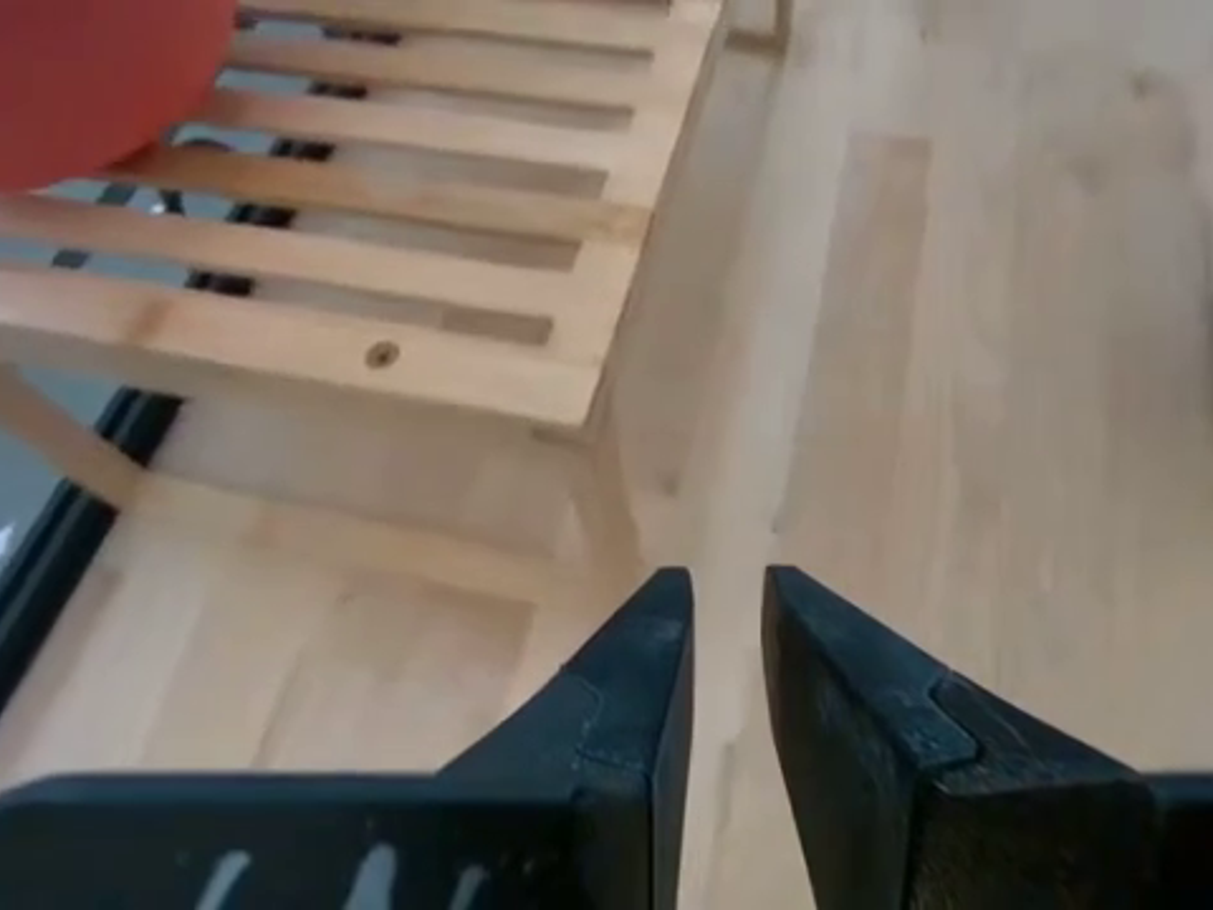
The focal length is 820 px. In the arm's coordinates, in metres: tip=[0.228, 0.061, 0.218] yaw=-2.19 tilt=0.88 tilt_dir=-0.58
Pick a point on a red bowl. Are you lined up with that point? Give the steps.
Red bowl: at (11, 89)
Where the gripper would land if lowered straight down: (730, 819)
Offset right in the picture: about -0.154 m
Offset up in the picture: about 0.123 m
Picture right, in the arm's axes = (cos(yaw), sin(yaw)) = (cos(-2.19), sin(-2.19)) = (-0.580, -0.814)
Picture up, in the arm's axes = (-sin(yaw), cos(yaw)) = (0.814, -0.580)
Move = offset right * picture right + offset up * picture up = -0.154 * (-0.580, -0.814) + 0.123 * (0.814, -0.580) = (0.189, 0.054) m
Goal = tip + move = (0.228, 0.061) + (0.189, 0.054) = (0.417, 0.115) m
Distance to move = sqrt(0.189^2 + 0.054^2) = 0.197 m
Lined up (within 0.02 m)? 0.197 >= 0.02, so no
